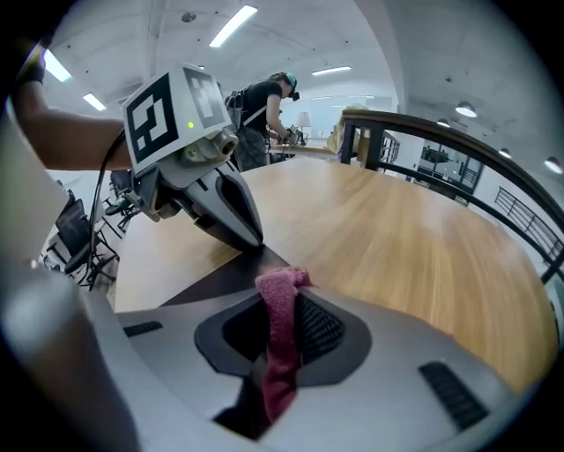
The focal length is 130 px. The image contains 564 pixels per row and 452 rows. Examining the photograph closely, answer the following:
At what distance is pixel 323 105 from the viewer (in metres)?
3.821

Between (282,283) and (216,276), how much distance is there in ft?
0.287

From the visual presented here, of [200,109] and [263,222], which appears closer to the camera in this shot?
[200,109]

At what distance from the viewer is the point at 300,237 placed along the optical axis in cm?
18.3

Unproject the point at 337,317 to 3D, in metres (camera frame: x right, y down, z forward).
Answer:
(0.025, 0.047, 0.056)

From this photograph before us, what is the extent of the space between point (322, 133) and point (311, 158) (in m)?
4.790

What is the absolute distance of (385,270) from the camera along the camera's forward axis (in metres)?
0.128

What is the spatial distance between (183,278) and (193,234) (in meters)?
0.088

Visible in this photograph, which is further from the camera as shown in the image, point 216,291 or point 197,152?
point 216,291

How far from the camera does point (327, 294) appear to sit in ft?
0.279

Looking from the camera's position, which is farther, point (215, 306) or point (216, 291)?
point (216, 291)

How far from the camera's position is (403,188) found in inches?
13.13

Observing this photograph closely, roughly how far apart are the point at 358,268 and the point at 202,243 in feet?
0.702

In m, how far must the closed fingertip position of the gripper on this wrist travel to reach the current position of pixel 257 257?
0.058

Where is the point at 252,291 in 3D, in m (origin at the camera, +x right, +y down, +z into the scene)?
(-0.025, 0.051, 0.089)

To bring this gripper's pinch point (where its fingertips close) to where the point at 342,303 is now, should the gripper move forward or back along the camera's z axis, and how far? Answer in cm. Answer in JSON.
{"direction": "back", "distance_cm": 3.7}

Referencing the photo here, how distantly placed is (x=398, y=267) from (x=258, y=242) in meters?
0.177

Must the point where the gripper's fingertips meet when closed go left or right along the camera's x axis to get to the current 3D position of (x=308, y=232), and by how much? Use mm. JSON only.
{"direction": "right", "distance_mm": 40}

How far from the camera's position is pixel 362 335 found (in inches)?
1.59

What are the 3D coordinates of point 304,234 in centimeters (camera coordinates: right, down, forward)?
(2.6, 1.7, 18.7)

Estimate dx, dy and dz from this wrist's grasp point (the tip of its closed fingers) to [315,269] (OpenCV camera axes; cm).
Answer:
(3.9, -0.1, 3.3)

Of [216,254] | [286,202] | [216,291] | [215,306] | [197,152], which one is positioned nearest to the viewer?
[215,306]

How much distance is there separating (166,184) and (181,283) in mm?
114

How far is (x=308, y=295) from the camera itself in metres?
0.087

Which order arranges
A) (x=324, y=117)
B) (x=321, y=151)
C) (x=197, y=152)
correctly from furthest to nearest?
1. (x=324, y=117)
2. (x=321, y=151)
3. (x=197, y=152)

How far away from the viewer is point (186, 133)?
6.4 cm

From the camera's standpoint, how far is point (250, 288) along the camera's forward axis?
0.407ft
